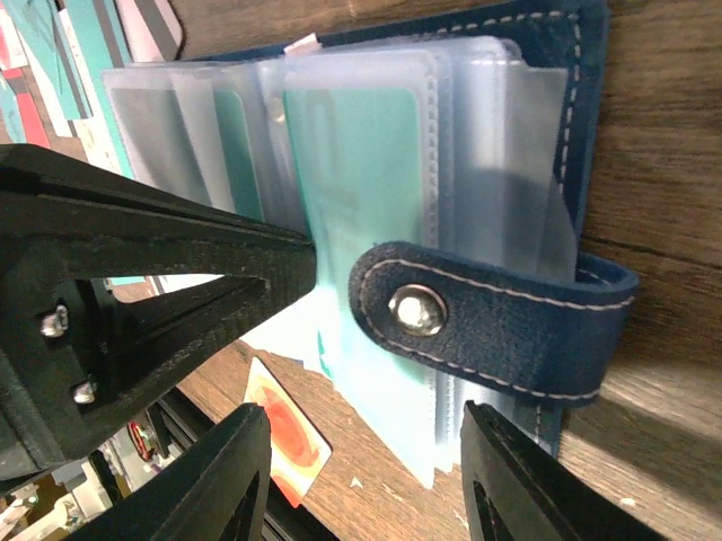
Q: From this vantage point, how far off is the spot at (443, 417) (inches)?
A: 3.8 in, roughly.
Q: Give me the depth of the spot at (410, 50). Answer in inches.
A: Its depth is about 2.8 in.
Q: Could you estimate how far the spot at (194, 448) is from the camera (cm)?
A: The spot at (194, 448) sits about 7.1 cm away.
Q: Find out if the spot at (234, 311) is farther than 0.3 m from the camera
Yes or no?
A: no
